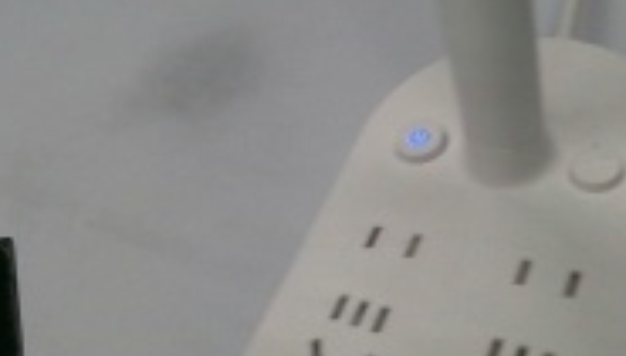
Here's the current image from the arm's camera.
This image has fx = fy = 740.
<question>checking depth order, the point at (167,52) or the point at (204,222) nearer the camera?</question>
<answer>the point at (204,222)</answer>
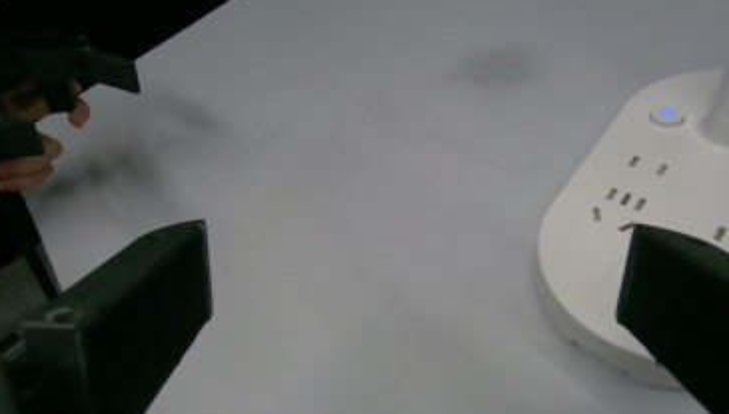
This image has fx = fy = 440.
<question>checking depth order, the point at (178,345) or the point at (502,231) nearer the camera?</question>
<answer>the point at (178,345)</answer>
